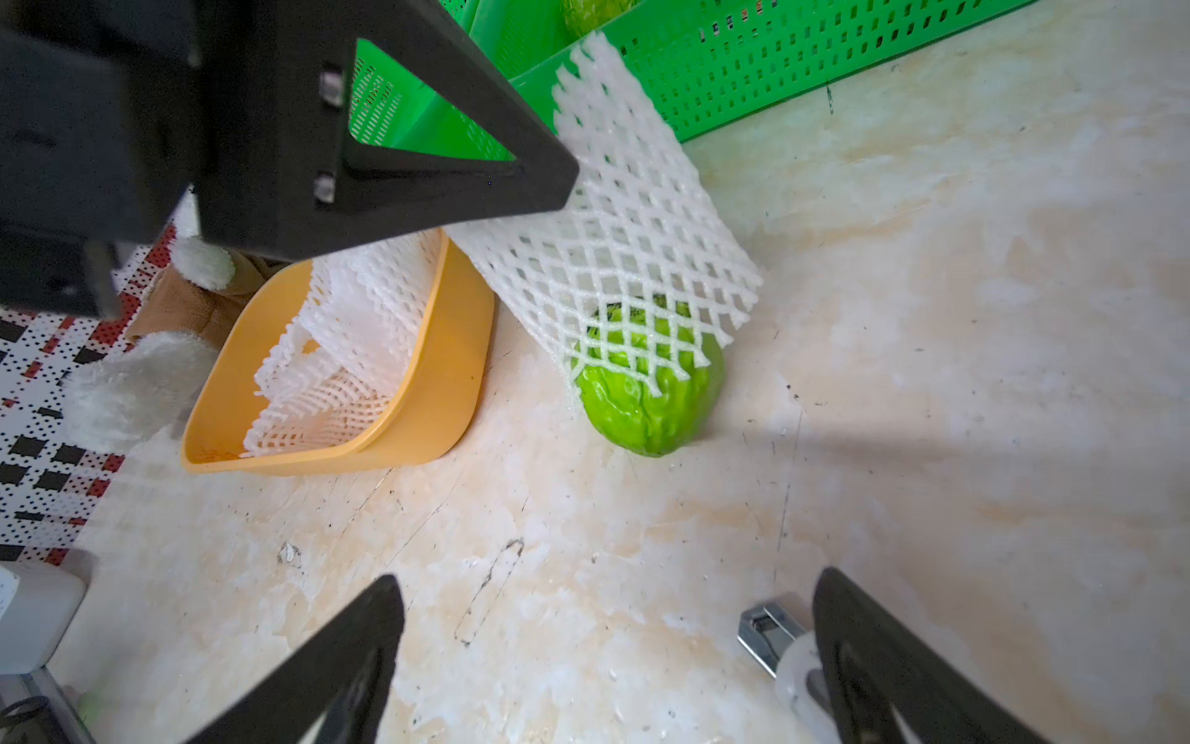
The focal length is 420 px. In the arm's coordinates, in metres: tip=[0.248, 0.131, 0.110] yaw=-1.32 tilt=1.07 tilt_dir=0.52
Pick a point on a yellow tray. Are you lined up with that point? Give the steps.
Yellow tray: pixel (451, 385)
Where the gripper would land if lowered straight down: (705, 620)
Gap right in the image ≈ -0.129 m
Gap up in the image ≈ 0.114 m
Image right, in the arm's axes = (cos(yaw), sin(yaw)) = (cos(-1.32), sin(-1.32)) = (0.248, -0.969)
Image up, in the arm's axes = (-sin(yaw), cos(yaw)) = (0.969, 0.248)
Move = gap right × image right + gap up × image up = -0.129 × (0.248, -0.969) + 0.114 × (0.969, 0.248) = (0.078, 0.153) m
New position = tip + move = (0.248, 0.131) + (0.078, 0.153) = (0.326, 0.284) m
Length of the move = √(0.078² + 0.153²) = 0.172 m
Lined up (within 0.02 m)? 0.172 ≥ 0.02, so no
